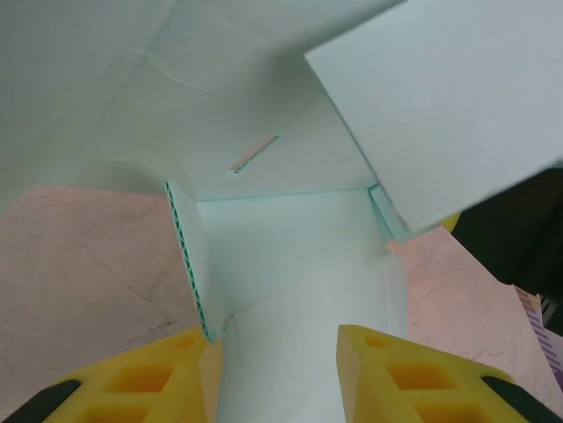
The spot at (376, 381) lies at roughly 6.3 cm from the camera.
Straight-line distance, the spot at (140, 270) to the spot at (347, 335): 13.4 cm.
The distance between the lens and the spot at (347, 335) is 8.3 cm.
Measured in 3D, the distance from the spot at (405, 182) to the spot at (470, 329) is 38.4 cm.
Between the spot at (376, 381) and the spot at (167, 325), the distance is 14.3 cm.
